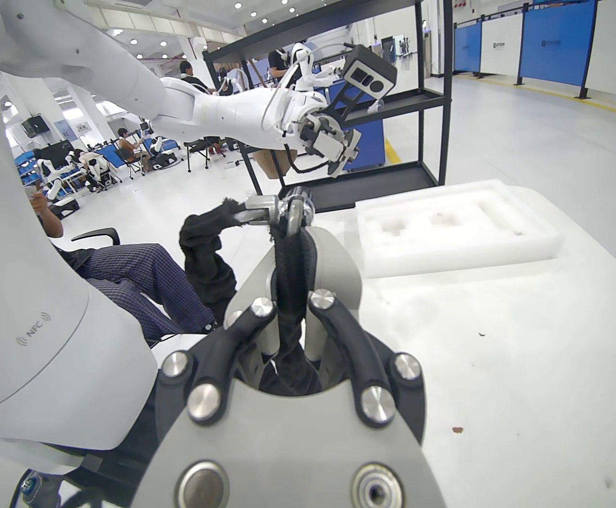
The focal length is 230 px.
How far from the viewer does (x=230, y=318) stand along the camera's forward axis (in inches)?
3.26

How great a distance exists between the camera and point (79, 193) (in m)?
4.35

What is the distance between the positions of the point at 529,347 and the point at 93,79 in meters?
0.69

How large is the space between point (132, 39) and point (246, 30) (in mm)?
2486

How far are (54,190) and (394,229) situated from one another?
557.6cm

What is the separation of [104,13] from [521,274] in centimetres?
662.2

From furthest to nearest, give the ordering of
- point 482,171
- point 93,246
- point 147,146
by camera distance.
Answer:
point 147,146
point 482,171
point 93,246

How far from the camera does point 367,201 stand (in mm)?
513

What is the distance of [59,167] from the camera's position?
13.303 ft

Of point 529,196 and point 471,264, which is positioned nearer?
point 471,264

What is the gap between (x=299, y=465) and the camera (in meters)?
0.05

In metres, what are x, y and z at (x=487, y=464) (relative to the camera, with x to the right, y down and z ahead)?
(0.186, 0.210, 0.188)

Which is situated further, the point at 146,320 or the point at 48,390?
the point at 146,320

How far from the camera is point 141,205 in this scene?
3127 mm

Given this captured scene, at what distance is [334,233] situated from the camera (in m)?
0.54

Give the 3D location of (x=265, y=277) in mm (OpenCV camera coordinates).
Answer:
(-12, 14, 99)

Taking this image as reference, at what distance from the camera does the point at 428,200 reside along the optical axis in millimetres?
465

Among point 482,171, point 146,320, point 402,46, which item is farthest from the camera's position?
point 402,46

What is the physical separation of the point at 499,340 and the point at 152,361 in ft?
1.73

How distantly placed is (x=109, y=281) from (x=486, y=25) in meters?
4.31

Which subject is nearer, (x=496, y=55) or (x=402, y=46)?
(x=496, y=55)

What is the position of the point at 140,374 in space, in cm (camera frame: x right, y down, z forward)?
(-24.2, 20.7, 35.8)

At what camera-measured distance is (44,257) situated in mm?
261
